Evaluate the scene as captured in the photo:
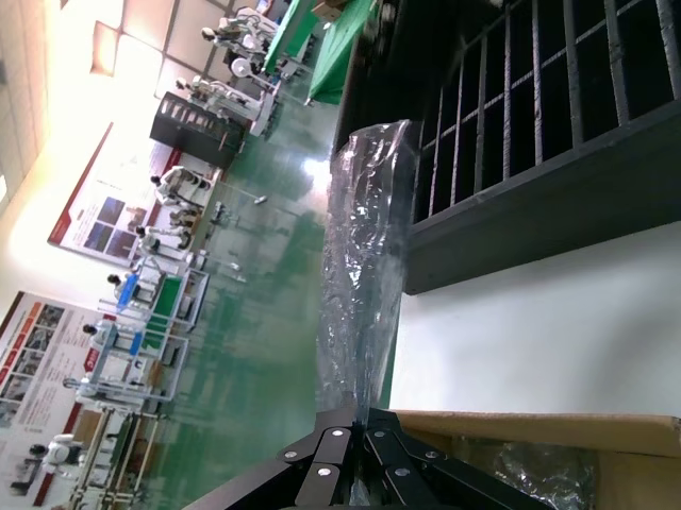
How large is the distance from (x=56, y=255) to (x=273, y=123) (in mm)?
3931

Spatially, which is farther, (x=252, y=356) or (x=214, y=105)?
(x=214, y=105)

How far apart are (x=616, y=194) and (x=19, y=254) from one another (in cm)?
771.9

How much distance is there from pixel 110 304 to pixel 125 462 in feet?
6.96

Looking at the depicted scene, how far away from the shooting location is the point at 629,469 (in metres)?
0.36

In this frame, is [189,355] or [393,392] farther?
[189,355]

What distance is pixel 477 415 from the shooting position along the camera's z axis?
321 mm

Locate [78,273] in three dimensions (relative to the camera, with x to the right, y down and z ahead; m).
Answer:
(-4.038, 0.321, 6.441)

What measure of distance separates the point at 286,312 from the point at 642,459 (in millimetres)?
3120

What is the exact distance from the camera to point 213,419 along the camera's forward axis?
13.261 feet

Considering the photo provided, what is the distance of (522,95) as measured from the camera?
490mm

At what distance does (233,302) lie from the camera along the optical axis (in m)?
4.92

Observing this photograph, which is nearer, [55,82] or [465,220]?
[465,220]

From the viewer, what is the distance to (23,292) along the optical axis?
607.3 centimetres

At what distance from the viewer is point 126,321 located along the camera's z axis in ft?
19.82

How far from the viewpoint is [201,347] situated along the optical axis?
5525 mm

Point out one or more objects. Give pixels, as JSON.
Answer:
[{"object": "bag", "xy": [366, 265]}]

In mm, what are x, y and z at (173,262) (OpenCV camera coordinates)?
(-2509, 153, 6386)
